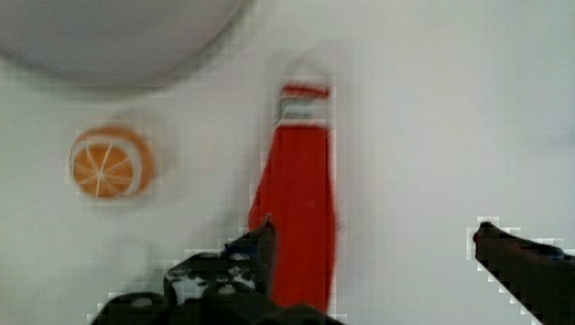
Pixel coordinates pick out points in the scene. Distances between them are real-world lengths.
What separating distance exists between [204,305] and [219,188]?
19.1 centimetres

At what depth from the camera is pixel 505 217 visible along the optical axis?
0.929 ft

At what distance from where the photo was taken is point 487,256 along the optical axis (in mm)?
154

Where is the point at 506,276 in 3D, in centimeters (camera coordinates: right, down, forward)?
(7.6, 4.2, 14.9)

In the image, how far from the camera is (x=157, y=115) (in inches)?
11.46

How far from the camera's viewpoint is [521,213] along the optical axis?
11.15 inches

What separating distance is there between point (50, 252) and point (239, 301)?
0.818ft

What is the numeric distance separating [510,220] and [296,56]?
185mm

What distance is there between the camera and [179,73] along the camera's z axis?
292 millimetres

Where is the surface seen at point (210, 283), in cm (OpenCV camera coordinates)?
(-2.1, 3.2, 10.6)

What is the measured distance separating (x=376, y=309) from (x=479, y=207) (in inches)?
3.86

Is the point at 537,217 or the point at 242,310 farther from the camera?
the point at 537,217

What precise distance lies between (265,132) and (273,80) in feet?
0.122

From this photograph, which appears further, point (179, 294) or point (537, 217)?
point (537, 217)

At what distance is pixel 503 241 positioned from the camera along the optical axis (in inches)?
5.84

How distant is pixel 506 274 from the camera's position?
0.149 meters

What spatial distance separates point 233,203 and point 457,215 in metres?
0.153

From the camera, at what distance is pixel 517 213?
0.930 ft

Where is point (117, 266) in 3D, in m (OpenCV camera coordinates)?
(-0.120, 0.074, 0.286)

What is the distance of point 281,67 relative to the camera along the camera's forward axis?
29.6 centimetres
